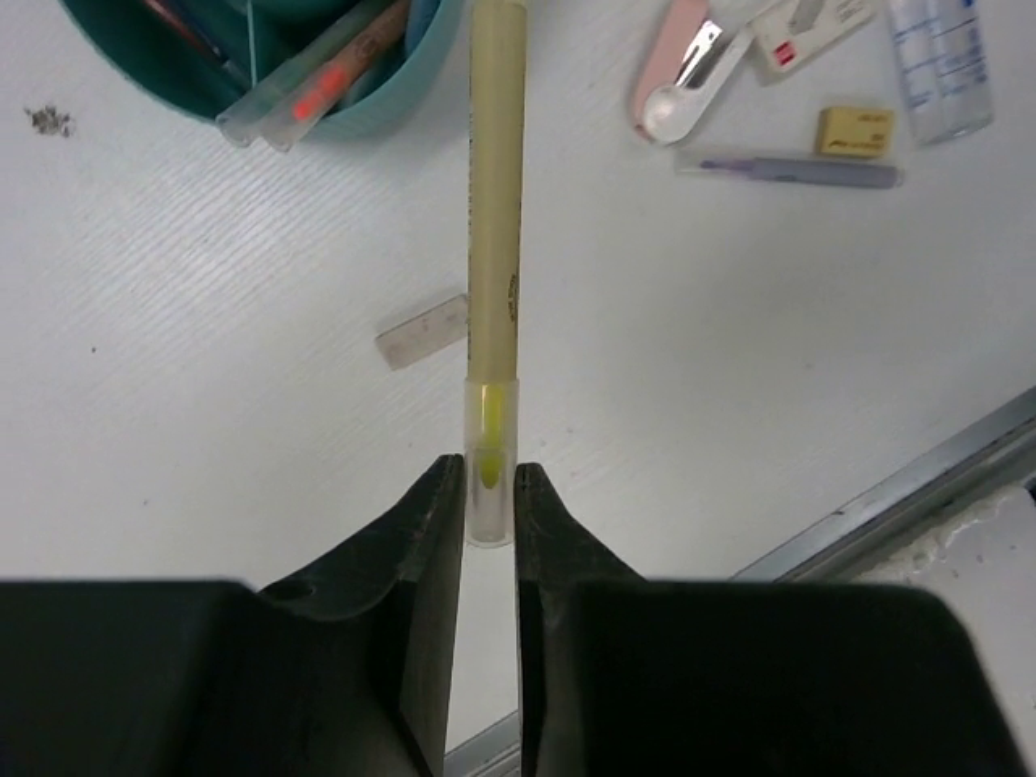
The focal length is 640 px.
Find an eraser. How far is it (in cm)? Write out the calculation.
Position in the image: (858, 133)
Edges: (818, 130), (891, 134)
Size in the image = √((891 - 818)² + (134 - 130)²) = 73 px
Physical size ≈ 3.6 cm
Depth = focal length × physical size / size in the image = 640 × 3.6 / 73 = 31.6 cm
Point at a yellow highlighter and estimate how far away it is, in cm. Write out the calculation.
Position in the image: (494, 387)
Edges: (469, 272), (519, 273)
Size in the image = √((519 - 469)² + (273 - 272)²) = 50 px
Physical size ≈ 1.1 cm
Depth = focal length × physical size / size in the image = 640 × 1.1 / 50 = 14.1 cm
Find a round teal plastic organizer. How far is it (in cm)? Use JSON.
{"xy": [261, 33], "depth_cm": 22.0}
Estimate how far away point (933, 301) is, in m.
0.350
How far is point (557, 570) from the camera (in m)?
0.082
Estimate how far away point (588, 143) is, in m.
0.321
